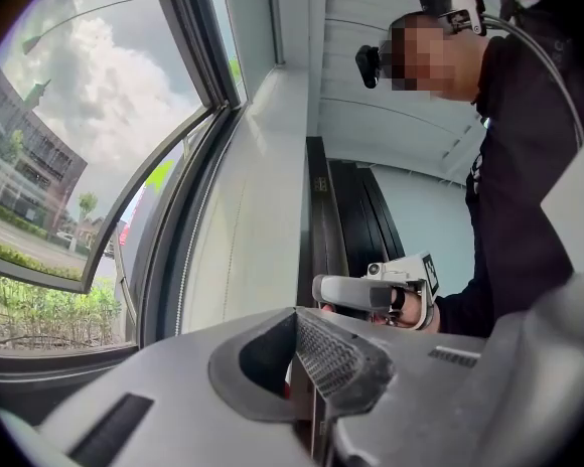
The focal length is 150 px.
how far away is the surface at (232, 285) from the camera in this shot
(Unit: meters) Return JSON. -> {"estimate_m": 0.281}
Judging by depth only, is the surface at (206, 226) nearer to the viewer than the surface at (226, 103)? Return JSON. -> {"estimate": true}
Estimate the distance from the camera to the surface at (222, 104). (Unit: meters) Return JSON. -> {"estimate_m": 0.404}
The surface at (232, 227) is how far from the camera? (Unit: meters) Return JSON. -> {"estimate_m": 0.324}
